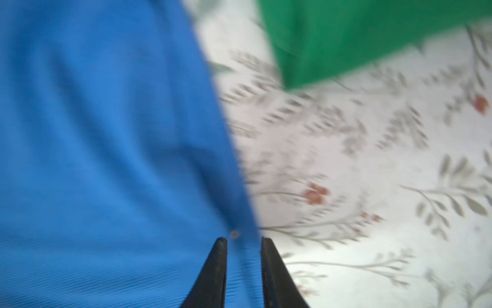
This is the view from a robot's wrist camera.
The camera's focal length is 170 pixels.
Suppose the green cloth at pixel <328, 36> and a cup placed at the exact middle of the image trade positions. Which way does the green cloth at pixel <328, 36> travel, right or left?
Left

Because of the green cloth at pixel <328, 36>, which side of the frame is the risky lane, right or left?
Right

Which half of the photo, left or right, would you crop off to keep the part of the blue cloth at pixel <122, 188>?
Right

